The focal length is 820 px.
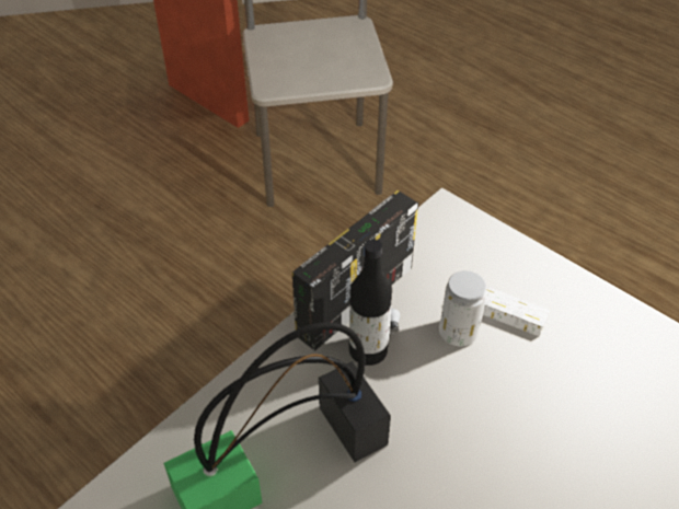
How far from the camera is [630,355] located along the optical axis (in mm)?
1601

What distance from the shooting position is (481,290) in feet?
4.969

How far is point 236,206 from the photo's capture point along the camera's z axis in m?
2.816

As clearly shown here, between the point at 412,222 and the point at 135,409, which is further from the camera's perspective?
the point at 135,409

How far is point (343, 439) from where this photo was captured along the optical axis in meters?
1.446

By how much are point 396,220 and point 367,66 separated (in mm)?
1145

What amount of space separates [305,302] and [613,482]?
0.621m

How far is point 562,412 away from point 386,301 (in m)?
0.391

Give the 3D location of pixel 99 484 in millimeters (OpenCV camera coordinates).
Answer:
(-420, 402, 1409)

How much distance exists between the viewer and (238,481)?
4.321 ft

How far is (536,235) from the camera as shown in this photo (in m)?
2.726

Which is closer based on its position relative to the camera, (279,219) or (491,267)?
(491,267)

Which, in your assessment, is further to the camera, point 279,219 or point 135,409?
point 279,219

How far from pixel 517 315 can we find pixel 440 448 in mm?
322

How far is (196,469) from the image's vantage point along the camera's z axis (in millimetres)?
1330

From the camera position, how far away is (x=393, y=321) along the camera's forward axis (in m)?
1.625

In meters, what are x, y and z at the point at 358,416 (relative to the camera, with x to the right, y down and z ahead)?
(0.032, 0.274, 1.383)
